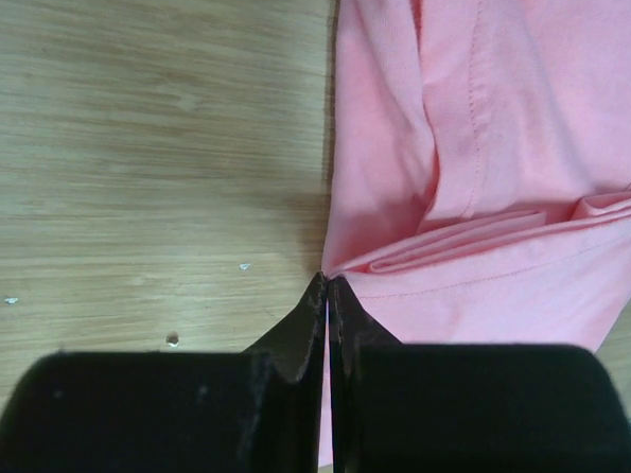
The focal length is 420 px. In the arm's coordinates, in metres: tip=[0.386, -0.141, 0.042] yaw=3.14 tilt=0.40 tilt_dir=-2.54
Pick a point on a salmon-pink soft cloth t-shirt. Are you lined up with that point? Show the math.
Salmon-pink soft cloth t-shirt: pixel (506, 158)
Where the gripper would land: (306, 234)
Error right in the image ≈ 0.081 m
Error up in the image ≈ 0.028 m
Image right, in the arm's axes = (cos(yaw), sin(yaw)) = (cos(3.14), sin(3.14)) = (-1.000, 0.002)
Image up, in the arm's axes = (-sin(yaw), cos(yaw)) = (-0.002, -1.000)
Move = error right * image right + error up * image up = 0.081 * (-1.000, 0.002) + 0.028 * (-0.002, -1.000) = (-0.081, -0.028) m
New position = tip + move = (0.386, -0.141) + (-0.081, -0.028) = (0.305, -0.169) m
Distance to move = sqrt((-0.081)^2 + (-0.028)^2) = 0.086 m
Lined up (within 0.02 m)? 0.086 >= 0.02, so no
